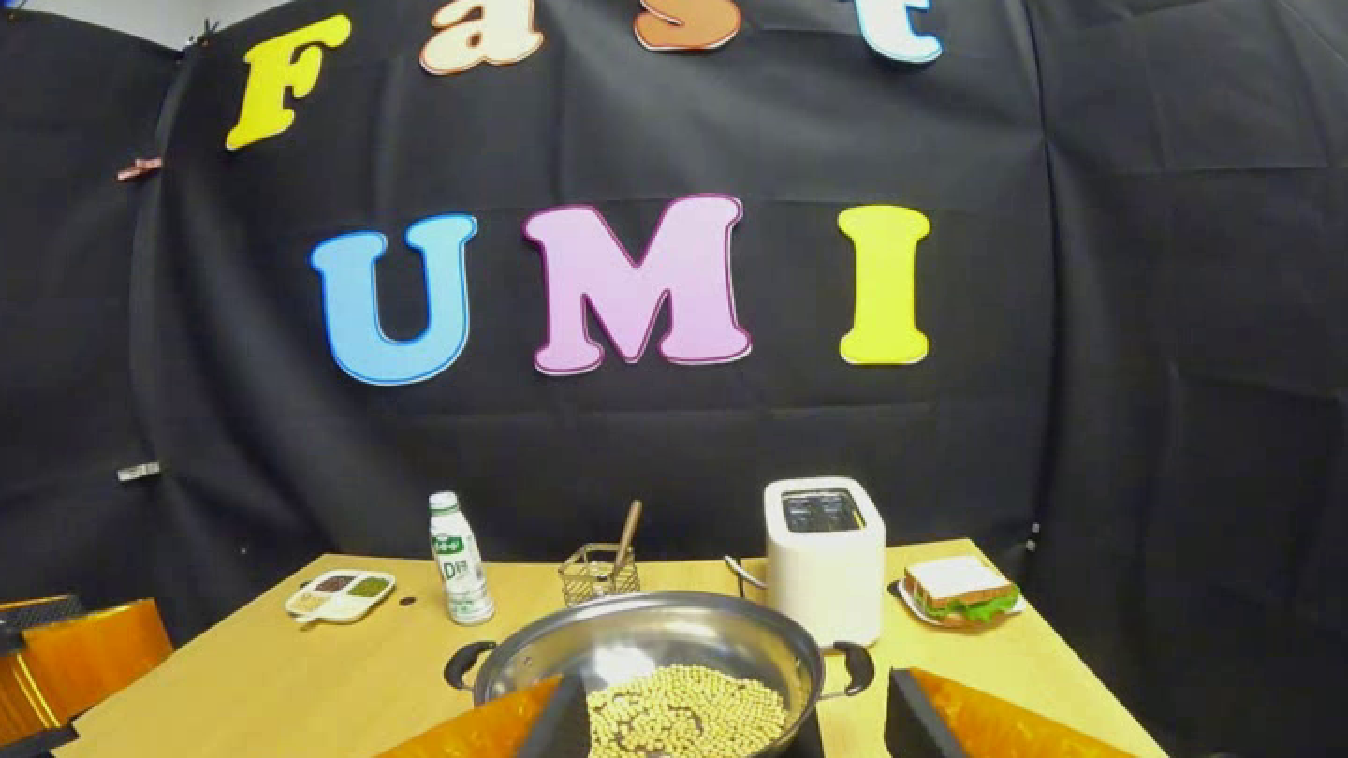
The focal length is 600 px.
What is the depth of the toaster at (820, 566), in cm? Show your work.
Real size ≈ 13.1 cm
Edge pixels: (768, 567), (886, 565)
Size in pixels = √((886 − 768)² + (567 − 565)²) = 118 px
Distance = focal length × real size ÷ size in pixels = 600 × 13.1 ÷ 118 = 66.6 cm
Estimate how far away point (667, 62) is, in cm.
95.8
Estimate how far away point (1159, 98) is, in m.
0.787
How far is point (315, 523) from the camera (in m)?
0.965
